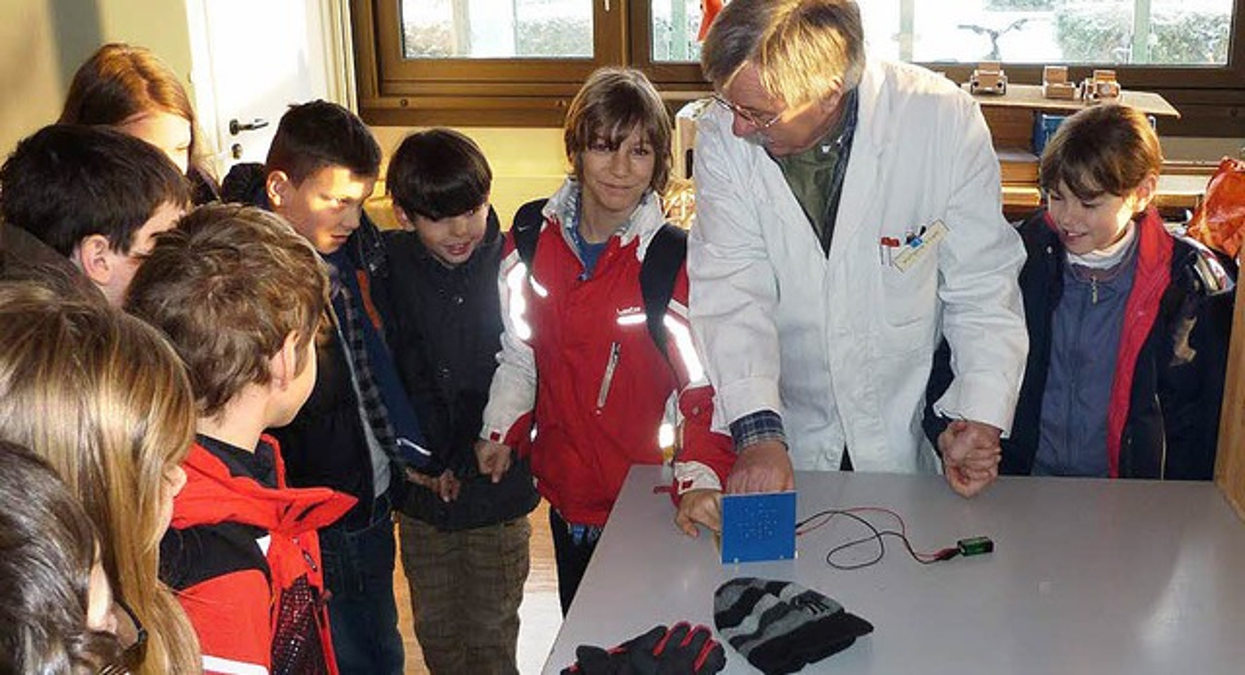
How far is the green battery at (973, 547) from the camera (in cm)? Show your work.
Endpoints: (955, 547), (994, 542)
True size ~ 5.2 cm
Apparent size = sqrt((994 - 955)**2 + (547 - 542)**2) = 39 px
Focal length ~ 1320 px
Distance = focal length * true size / apparent size = 1320 * 5.2 / 39 = 176.0 cm
